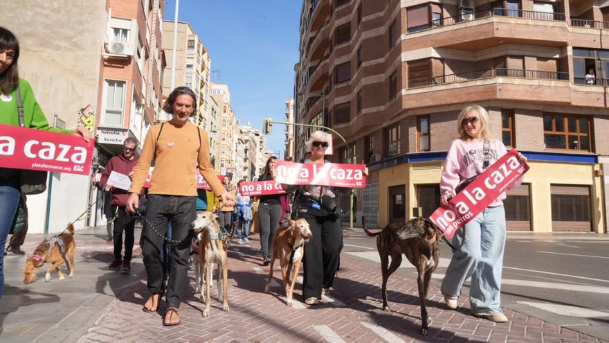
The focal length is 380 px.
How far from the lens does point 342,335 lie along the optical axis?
137 inches

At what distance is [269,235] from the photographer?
834cm

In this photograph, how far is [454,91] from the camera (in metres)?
23.3

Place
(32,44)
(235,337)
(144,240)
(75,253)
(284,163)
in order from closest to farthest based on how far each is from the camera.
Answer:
(235,337) → (144,240) → (284,163) → (75,253) → (32,44)

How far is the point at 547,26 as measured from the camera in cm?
2362

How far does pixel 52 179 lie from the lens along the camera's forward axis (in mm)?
14961

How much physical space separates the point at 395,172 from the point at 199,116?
42.5 metres

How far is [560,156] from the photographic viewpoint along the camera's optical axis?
78.1 feet

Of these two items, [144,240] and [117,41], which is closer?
[144,240]

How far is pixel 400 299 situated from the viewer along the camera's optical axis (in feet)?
16.2

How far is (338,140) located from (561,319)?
32.3 meters

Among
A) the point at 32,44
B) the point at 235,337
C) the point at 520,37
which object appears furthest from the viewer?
the point at 520,37

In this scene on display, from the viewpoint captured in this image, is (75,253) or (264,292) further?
(75,253)

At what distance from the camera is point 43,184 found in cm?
317

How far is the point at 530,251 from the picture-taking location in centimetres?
1209

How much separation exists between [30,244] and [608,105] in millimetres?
30802

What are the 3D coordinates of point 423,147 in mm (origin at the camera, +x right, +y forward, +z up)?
(7743, 24797, 1535)

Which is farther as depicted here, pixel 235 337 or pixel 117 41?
pixel 117 41

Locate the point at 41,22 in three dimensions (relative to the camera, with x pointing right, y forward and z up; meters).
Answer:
(-12.97, 18.72, 7.33)

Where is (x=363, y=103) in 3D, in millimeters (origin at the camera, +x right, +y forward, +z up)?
(4583, 29438, 5253)

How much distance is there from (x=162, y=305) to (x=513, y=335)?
3719mm

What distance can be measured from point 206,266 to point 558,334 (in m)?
3.62

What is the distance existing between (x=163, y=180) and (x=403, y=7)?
25322 millimetres
